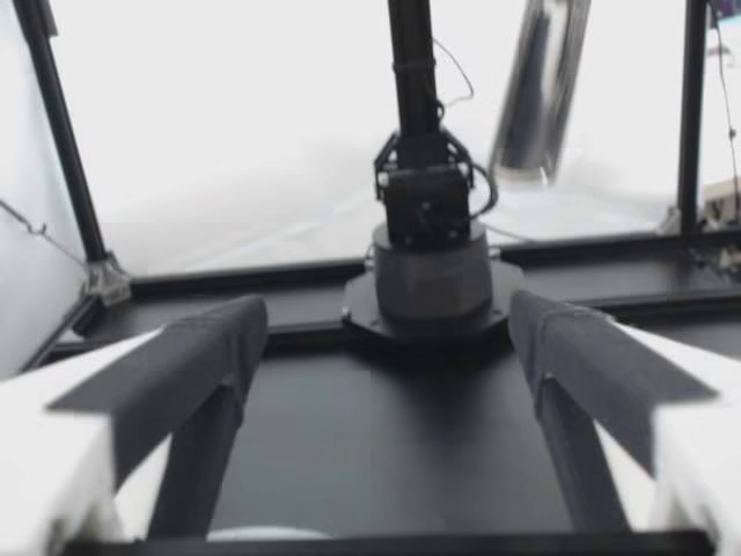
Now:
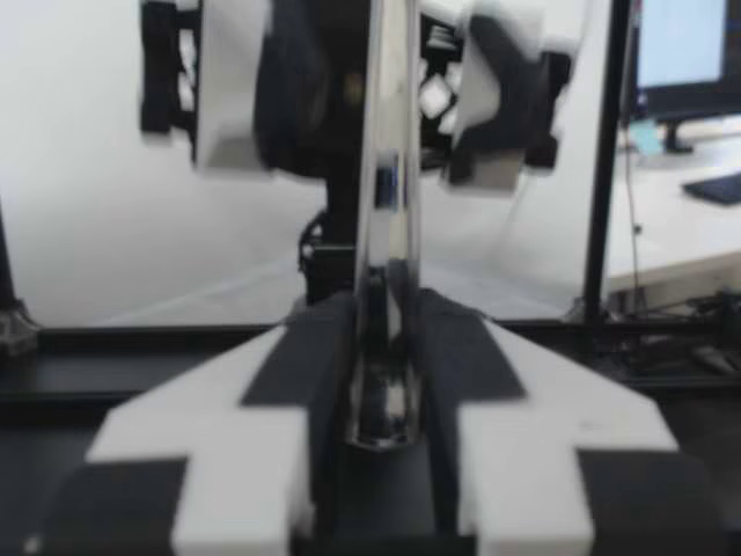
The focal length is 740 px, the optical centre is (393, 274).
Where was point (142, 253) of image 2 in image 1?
[221, 197]
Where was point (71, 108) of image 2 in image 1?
[138, 55]
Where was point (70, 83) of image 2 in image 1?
[134, 30]
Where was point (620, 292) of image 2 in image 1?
[717, 199]
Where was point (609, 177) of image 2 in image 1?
[701, 73]
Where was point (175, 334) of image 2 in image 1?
[260, 274]
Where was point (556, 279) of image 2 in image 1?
[645, 192]
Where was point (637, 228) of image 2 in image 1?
[732, 133]
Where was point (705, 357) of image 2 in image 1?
out of view
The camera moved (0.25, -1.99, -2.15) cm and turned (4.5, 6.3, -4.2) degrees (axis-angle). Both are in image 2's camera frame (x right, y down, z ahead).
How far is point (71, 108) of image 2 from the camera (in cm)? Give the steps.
In image 1: (138, 55)
Lens distortion: small
Without the rotation = (138, 55) rotated by (-4.5, -6.3, 4.2) degrees = (65, 87)
Disparity in y = 87 − 108 = -21 px
Pixels from centre = 87 − 274 = -187 px
Depth = (focal length × move down − pixels from centre × move ahead) / disparity = (740 × (-1.99) − (-187) × (-2.15)) / (-21) = (-1472.6 − 402.05) / (-21) = -1874.65 / (-21) = 89.3 cm
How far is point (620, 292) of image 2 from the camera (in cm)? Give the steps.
In image 1: (717, 199)
Lens distortion: small
Without the rotation = (717, 199) rotated by (-4.5, -6.3, 4.2) degrees = (625, 279)
Disparity in y = 279 − 292 = -13 px
Pixels from centre = 279 − 274 = 5 px
Depth = (focal length × move down − pixels from centre × move ahead) / disparity = (740 × (-1.99) − 5 × (-2.15)) / (-13) = (-1472.6 − (-10.75)) / (-13) = -1461.85 / (-13) = 112.4 cm
